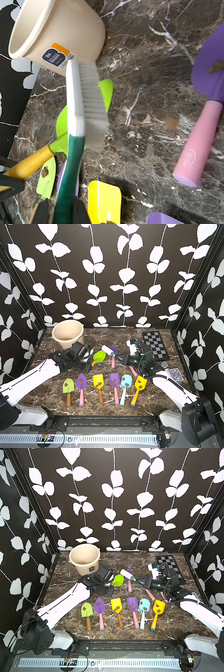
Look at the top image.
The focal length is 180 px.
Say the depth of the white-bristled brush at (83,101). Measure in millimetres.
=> 132 mm
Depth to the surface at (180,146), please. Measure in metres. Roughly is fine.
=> 0.29 m
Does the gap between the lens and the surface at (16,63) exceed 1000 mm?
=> no
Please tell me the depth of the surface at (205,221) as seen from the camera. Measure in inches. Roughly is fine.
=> 10 in
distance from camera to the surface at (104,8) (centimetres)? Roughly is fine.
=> 51 cm
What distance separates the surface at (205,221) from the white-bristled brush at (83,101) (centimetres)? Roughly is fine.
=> 21 cm
